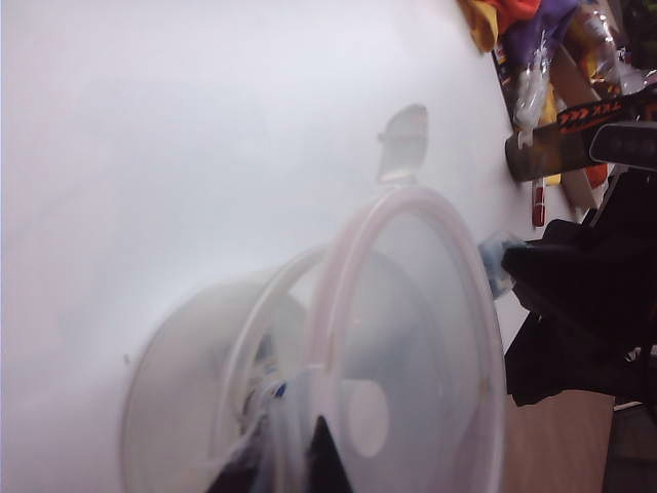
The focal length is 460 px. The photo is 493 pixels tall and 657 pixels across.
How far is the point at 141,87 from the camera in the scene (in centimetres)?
21.6

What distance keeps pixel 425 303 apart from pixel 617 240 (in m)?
0.112

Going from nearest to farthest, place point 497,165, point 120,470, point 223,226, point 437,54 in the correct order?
point 120,470 → point 223,226 → point 437,54 → point 497,165

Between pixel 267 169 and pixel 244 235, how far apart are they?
4.6 centimetres

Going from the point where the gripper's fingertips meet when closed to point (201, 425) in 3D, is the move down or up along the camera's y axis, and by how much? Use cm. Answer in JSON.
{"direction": "down", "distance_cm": 4.4}

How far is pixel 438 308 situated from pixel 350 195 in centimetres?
13.1

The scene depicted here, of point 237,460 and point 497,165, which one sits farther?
point 497,165

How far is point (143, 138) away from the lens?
0.698ft

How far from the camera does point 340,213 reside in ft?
1.070

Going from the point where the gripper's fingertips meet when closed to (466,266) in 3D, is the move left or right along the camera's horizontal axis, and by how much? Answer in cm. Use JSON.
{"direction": "right", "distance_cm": 7.2}

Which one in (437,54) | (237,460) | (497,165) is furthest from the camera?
(497,165)

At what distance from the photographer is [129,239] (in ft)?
0.658

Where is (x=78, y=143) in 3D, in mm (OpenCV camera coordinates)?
(-105, -42, 189)

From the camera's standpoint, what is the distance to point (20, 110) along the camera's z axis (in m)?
0.173

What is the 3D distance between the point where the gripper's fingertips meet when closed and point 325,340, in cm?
3.0

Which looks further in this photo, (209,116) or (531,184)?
(531,184)

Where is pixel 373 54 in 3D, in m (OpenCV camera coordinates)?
(0.030, -0.164, 0.397)

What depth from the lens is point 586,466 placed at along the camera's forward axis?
3577mm

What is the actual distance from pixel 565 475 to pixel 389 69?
3.536 metres

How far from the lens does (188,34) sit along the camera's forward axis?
0.242 metres

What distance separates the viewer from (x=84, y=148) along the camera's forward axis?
191mm

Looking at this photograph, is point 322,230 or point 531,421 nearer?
point 322,230

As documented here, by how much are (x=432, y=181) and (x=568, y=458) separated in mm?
3515

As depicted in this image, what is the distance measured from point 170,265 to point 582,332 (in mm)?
205

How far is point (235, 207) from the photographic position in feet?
0.822

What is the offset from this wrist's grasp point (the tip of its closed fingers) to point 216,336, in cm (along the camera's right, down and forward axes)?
(-5.0, 0.5, 13.3)

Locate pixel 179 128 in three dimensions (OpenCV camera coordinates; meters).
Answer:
(-0.077, -0.058, 0.229)
